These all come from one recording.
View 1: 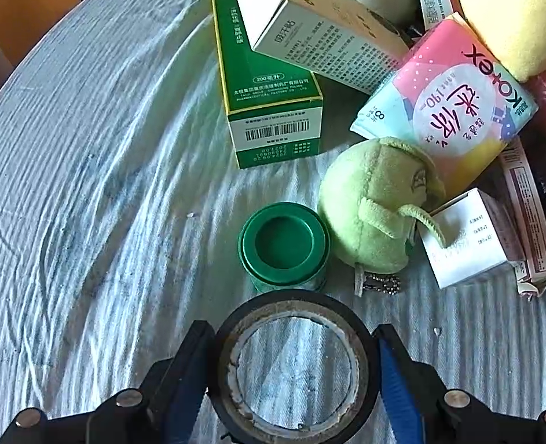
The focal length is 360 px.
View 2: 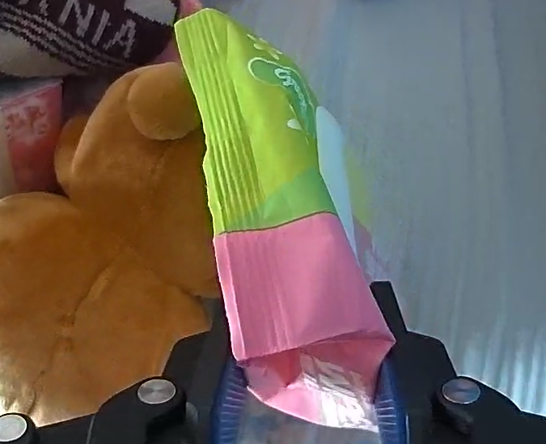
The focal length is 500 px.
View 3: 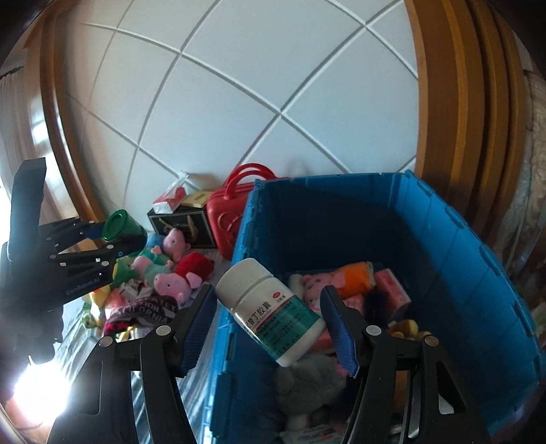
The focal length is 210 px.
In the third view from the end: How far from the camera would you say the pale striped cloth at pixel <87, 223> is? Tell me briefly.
Depth: 22.3 cm.
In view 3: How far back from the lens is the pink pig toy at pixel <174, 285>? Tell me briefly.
About 55.3 cm from the camera.
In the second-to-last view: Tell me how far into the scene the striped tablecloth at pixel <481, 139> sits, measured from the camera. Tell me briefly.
26.8 cm.
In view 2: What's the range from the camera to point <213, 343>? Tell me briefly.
Approximately 9.8 cm.
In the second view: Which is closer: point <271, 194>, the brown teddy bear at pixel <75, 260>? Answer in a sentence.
Point <271, 194> is closest.
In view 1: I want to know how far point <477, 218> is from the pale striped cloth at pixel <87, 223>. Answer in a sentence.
That's roughly 23.3 cm.
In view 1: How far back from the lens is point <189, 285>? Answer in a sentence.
I'd estimate 19.9 cm.
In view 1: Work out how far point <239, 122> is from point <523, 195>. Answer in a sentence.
That's roughly 17.3 cm.
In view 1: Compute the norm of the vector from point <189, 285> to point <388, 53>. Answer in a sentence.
I get 17.9 cm.
